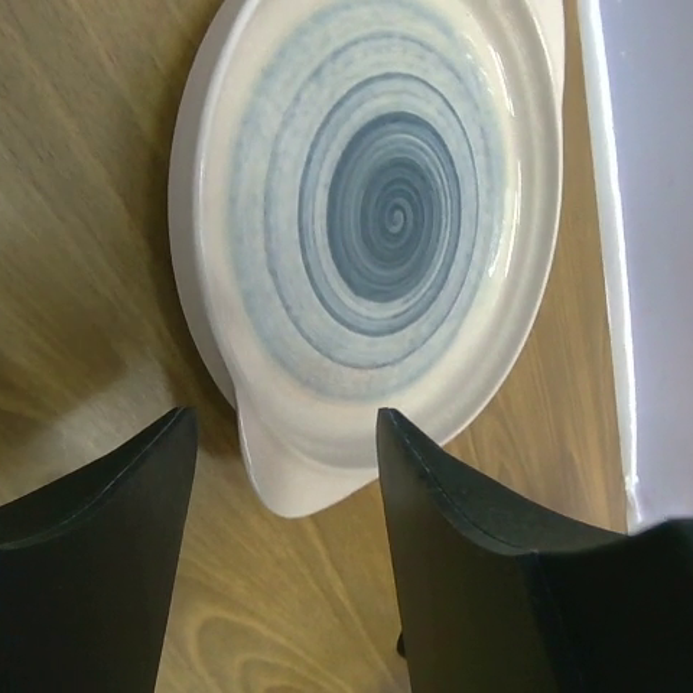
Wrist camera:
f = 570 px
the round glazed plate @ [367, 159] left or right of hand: Right.
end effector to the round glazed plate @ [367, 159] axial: 93 millimeters.
